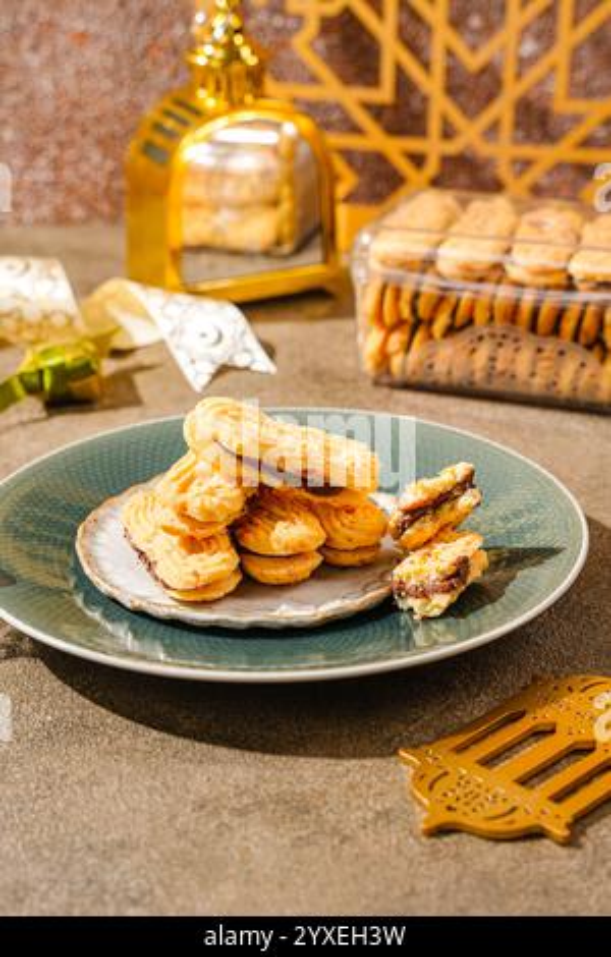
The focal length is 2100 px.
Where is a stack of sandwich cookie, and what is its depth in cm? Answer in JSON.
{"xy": [255, 503], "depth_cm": 74.6}
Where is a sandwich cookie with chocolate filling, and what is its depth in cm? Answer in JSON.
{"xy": [438, 573], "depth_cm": 73.3}
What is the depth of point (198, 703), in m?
0.721
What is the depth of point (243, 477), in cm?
73.1
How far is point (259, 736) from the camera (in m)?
0.705
